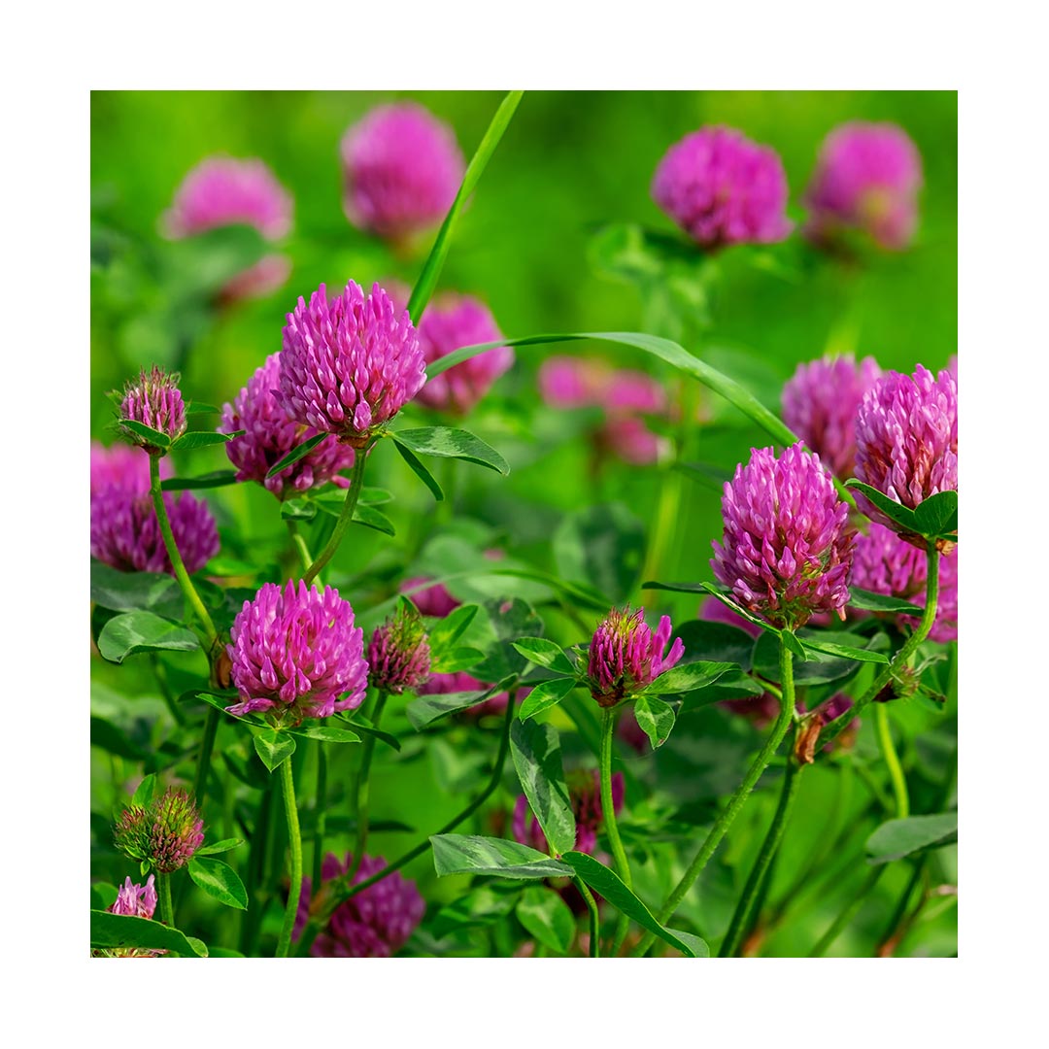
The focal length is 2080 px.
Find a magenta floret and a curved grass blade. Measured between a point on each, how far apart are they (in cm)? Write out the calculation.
Magenta floret: pixel (784, 538), depth ≈ 33.1 cm
Curved grass blade: pixel (456, 207), depth ≈ 37.6 cm
Difference across the image ≈ 8.0 cm
Depth difference = 37.6 - 33.1 = 4.5 cm
Straight-line distance = √(difference across the image² + depth difference²) = √(8.0² + 4.5²) = 9.2 cm
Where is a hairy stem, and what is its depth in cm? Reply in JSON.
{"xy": [736, 795], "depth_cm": 34.0}
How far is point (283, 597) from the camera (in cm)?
33.8
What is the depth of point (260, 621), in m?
0.332
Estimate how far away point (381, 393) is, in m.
0.333
